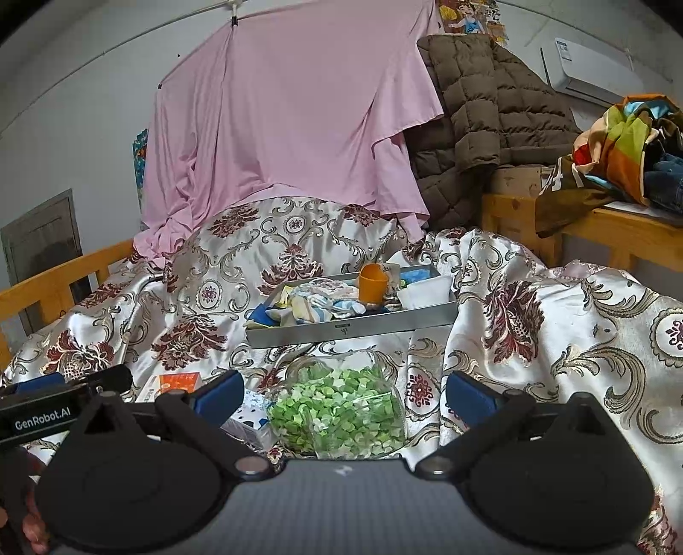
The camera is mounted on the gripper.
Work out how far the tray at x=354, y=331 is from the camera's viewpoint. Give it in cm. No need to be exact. I'd estimate 49 centimeters.
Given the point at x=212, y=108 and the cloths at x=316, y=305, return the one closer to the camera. The cloths at x=316, y=305 is the nearer one.
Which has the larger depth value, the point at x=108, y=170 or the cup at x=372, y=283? I'd go with the point at x=108, y=170.
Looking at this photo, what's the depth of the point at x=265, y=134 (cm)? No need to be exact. Its depth is about 106 centimeters.
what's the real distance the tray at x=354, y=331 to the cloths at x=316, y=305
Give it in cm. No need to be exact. The distance is about 9 centimeters.
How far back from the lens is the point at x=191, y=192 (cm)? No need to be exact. 112 centimeters, roughly.
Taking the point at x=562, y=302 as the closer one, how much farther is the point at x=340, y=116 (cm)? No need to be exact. Something like 77 centimeters.
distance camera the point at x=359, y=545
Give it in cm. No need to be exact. Maybe 4 centimeters.
